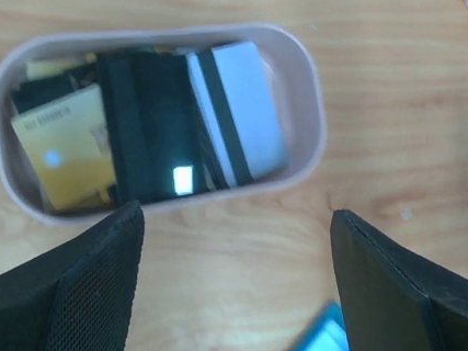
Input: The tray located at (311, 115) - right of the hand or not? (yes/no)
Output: yes
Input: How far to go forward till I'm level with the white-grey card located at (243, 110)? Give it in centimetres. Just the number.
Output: 13.7
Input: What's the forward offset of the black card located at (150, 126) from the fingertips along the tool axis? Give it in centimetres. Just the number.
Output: 10.4
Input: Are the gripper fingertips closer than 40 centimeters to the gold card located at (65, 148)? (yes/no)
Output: yes
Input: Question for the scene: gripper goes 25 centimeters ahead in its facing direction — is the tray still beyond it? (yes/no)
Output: no
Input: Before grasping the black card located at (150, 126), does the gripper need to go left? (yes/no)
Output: yes
